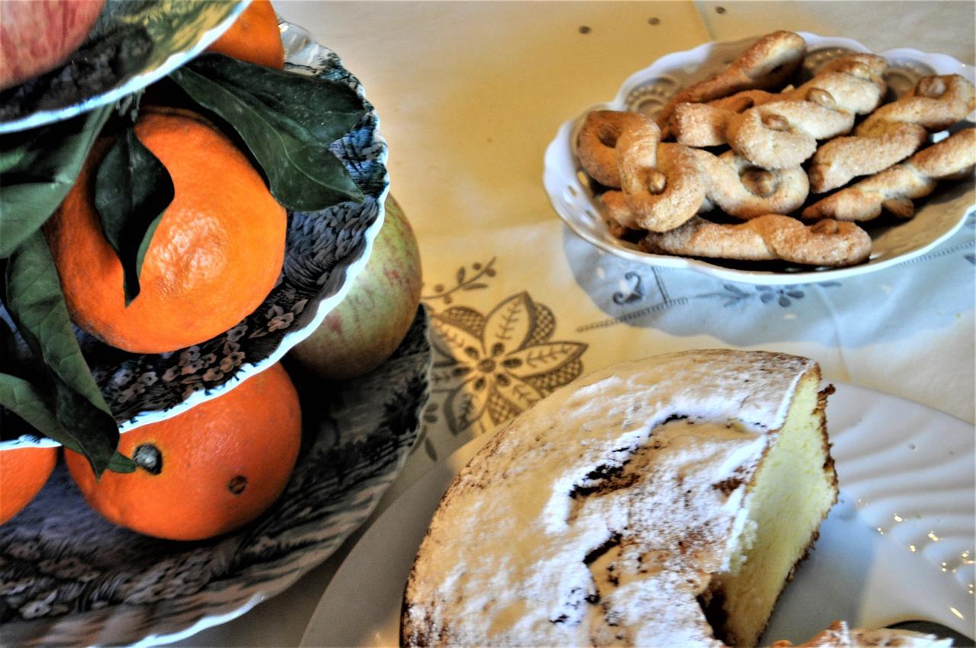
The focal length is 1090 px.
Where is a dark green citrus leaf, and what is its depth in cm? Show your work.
Position in the image: (275, 145)
Endpoints: (180, 68), (359, 201)
Size in pixels = √((359 - 180)² + (201 - 68)²) = 223 px
Actual size ≈ 6.5 cm
Depth = focal length × actual size / size in pixels = 1090 × 6.5 / 223 = 31.8 cm
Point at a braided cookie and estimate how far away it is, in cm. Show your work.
Position in the image: (765, 241)
Endpoints: (642, 239), (868, 243)
Size in pixels = √((868 - 642)² + (243 - 239)²) = 226 px
Actual size ≈ 9.2 cm
Depth = focal length × actual size / size in pixels = 1090 × 9.2 / 226 = 44.4 cm
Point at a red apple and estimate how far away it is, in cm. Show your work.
Position in the image: (370, 307)
Endpoints: (327, 378), (413, 233)
Size in pixels = √((413 - 327)² + (378 - 233)²) = 169 px
Actual size ≈ 6.3 cm
Depth = focal length × actual size / size in pixels = 1090 × 6.3 / 169 = 40.6 cm
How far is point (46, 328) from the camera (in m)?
0.295
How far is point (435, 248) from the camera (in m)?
0.512
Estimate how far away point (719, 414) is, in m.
0.361
